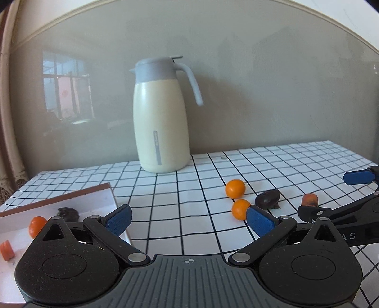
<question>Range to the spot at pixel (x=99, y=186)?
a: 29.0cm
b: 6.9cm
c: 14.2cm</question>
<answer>a</answer>
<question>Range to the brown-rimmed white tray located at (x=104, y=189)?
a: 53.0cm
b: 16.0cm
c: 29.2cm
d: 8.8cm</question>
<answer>c</answer>
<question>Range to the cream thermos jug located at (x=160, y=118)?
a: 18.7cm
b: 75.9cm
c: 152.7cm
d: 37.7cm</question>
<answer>d</answer>
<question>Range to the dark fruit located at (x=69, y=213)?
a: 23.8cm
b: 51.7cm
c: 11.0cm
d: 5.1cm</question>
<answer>a</answer>
